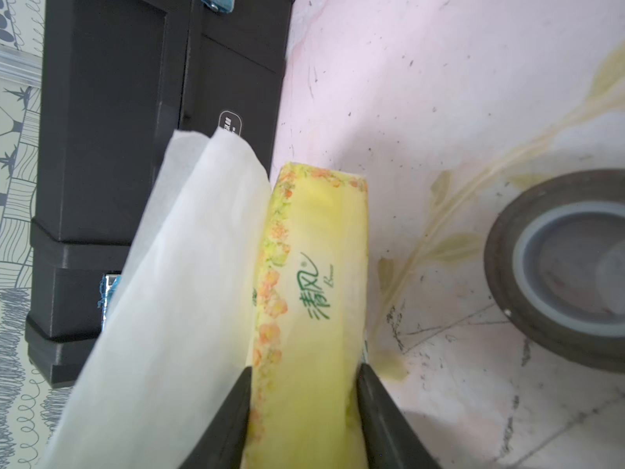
[request] Say the depth of the brown tape roll at column 597, row 268.
[reply] 9.9 centimetres
[request] depth of the pale yellow-green pack at column 309, row 292
[reply] 8.7 centimetres
[request] Say the depth of the point at column 64, row 336.
[reply] 19.2 centimetres
[request] Q: distance between the pale yellow-green pack at column 309, row 292 and the brown tape roll at column 597, row 268?
[reply] 10.5 centimetres
